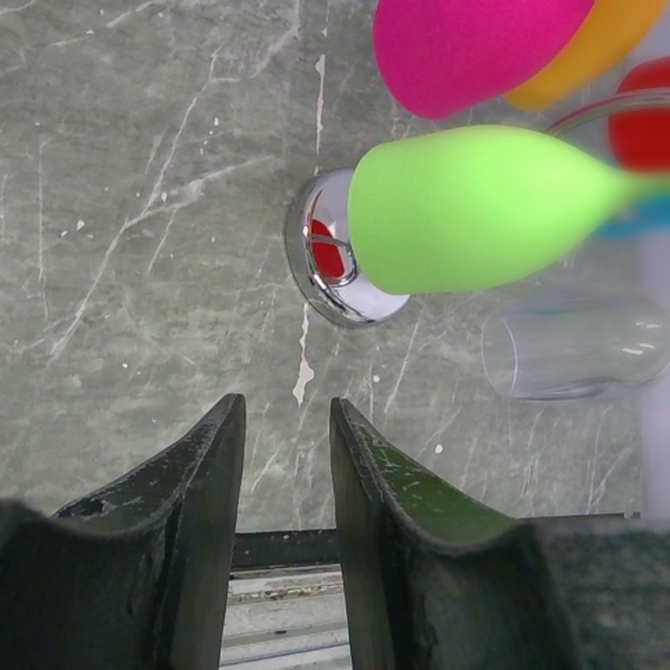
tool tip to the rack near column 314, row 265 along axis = 26 cm.
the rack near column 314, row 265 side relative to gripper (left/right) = Right.
